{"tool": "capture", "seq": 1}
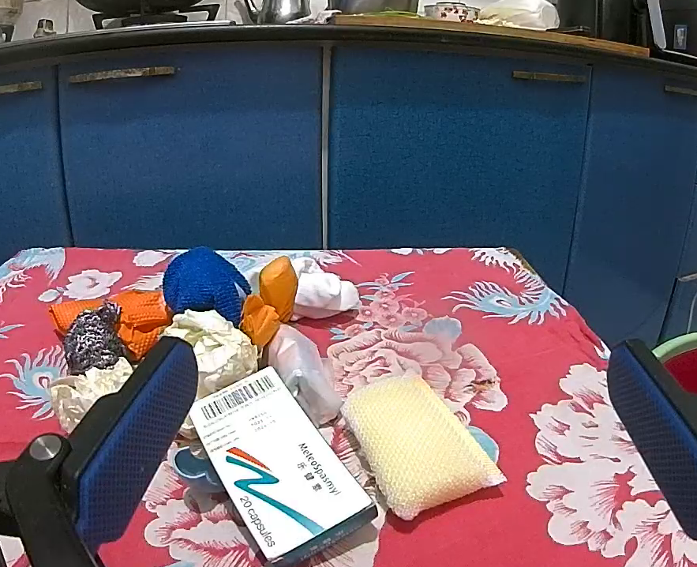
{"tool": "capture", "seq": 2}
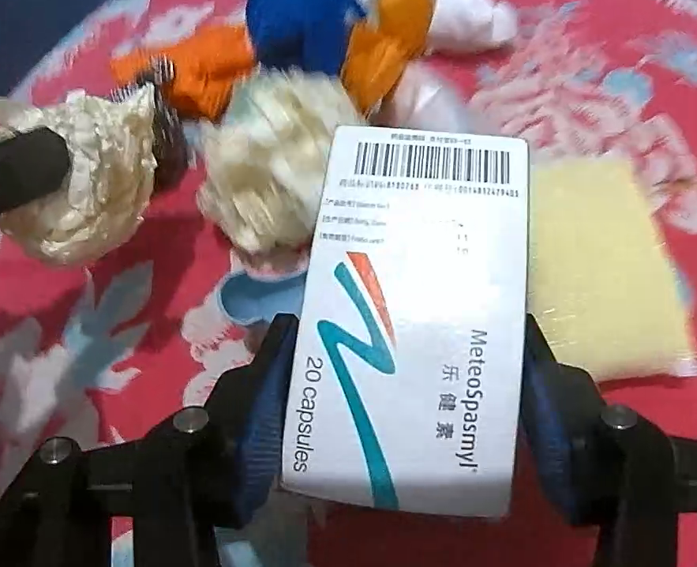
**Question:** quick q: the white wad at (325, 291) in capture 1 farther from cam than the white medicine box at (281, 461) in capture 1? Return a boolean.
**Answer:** true

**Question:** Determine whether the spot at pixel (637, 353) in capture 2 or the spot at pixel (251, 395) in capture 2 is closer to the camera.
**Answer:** the spot at pixel (251, 395) in capture 2

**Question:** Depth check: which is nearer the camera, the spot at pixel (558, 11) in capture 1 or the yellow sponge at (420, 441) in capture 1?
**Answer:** the yellow sponge at (420, 441) in capture 1

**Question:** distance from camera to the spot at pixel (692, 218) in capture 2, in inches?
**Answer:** about 6.1in

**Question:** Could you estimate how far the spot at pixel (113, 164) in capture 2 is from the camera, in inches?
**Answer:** about 4.9in

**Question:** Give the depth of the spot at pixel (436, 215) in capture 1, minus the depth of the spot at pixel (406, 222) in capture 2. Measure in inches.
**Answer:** 24.6in

